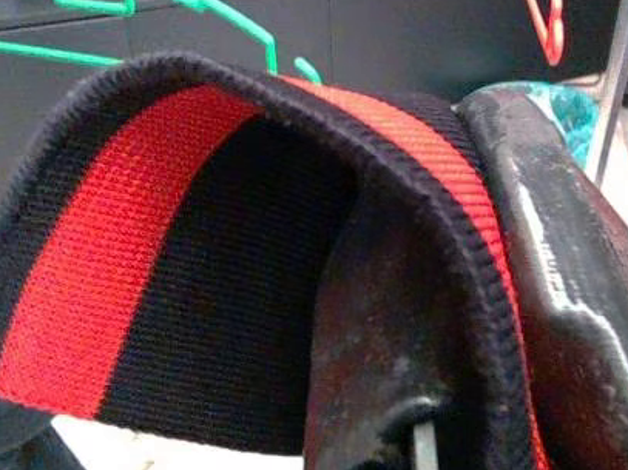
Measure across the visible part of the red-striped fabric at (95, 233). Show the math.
Real size ≈ 1.3 cm
Opposite edges: (60, 215), (152, 264)
Size in pixels = √((152 − 60)² + (264 − 215)²) = 104 px
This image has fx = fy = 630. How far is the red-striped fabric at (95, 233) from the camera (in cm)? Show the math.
Depth = focal length × real size / size in pixels = 630 × 1.3 / 104 = 7.9 cm
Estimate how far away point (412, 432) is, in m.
0.075
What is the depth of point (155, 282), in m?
0.081
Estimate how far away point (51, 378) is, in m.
0.078
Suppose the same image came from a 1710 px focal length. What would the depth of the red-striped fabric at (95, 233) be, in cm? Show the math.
Depth = focal length × real size / size in pixels = 1710 × 1.3 / 104 = 21.4 cm
